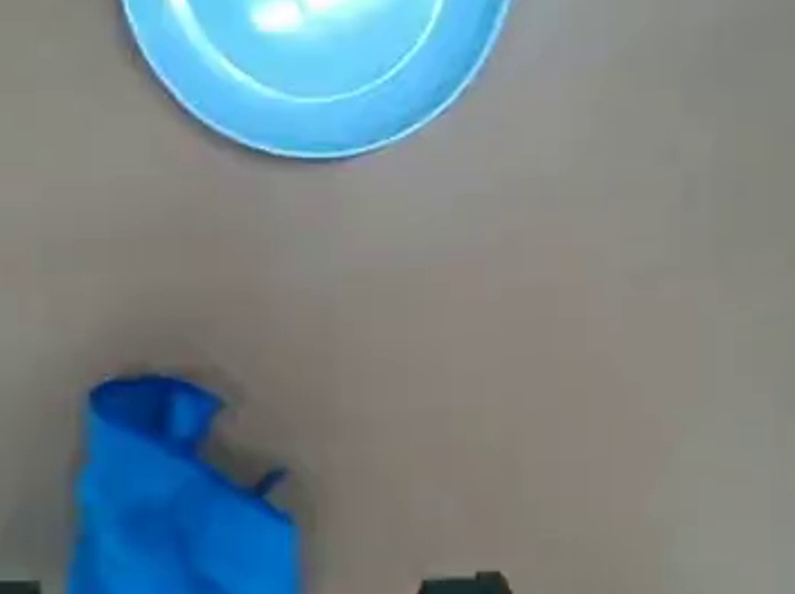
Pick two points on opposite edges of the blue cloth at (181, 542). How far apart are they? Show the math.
Physical span ≈ 12.1 cm
Opposite edges: (81, 531), (298, 555)
Span in pixels = √((298 - 81)² + (555 - 531)²) = 218 px
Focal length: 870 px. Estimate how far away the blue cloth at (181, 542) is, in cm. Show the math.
Depth = focal length · physical span / span in pixels = 870 · 12.1 / 218 = 48.3 cm
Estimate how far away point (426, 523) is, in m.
0.524
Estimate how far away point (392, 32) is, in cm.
45.6
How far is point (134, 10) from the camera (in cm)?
43.3
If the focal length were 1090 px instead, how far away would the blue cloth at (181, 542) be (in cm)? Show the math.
Depth = focal length · physical span / span in pixels = 1090 · 12.1 / 218 = 60.5 cm
